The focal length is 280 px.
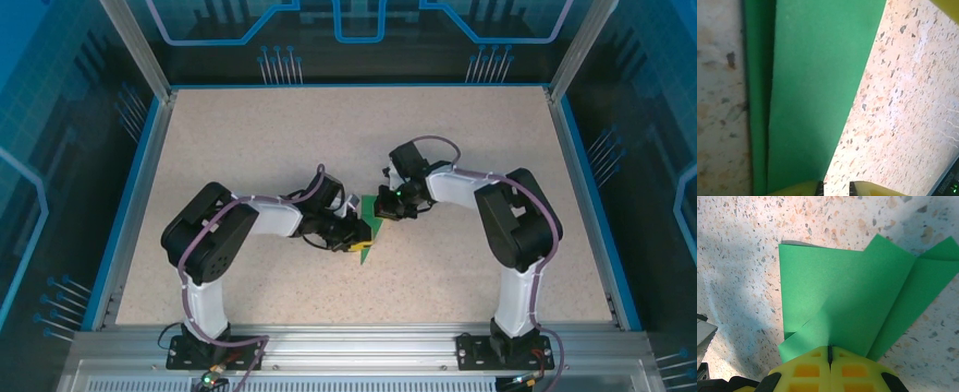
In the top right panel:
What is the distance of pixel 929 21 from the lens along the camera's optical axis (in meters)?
0.122

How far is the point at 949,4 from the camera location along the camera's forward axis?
5.4 centimetres

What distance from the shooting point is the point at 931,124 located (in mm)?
203

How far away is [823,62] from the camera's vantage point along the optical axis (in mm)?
74

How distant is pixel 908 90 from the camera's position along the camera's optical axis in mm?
138

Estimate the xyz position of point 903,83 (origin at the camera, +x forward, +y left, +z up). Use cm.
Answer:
(12.9, -3.4, 0.7)

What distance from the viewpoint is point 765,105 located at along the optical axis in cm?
6.6

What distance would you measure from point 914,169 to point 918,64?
4.69 inches

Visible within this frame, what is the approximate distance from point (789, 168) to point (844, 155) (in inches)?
1.34

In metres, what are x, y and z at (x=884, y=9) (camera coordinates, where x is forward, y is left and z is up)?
(0.086, -0.017, 0.027)

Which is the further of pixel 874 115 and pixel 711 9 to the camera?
pixel 874 115

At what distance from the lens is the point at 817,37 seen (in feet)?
0.225

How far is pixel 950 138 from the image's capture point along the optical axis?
0.302 m

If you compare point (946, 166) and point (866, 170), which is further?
point (946, 166)

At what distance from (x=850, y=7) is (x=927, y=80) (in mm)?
96

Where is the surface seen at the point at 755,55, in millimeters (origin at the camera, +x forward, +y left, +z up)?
(58, 15, 9)

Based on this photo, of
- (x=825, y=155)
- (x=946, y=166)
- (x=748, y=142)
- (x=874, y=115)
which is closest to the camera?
(x=748, y=142)

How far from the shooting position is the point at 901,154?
175mm

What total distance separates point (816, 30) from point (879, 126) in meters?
0.072

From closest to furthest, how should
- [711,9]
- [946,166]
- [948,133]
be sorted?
[711,9], [948,133], [946,166]

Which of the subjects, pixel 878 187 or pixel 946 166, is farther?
pixel 946 166

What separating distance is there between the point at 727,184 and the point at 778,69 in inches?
1.19

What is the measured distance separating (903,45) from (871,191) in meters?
0.060
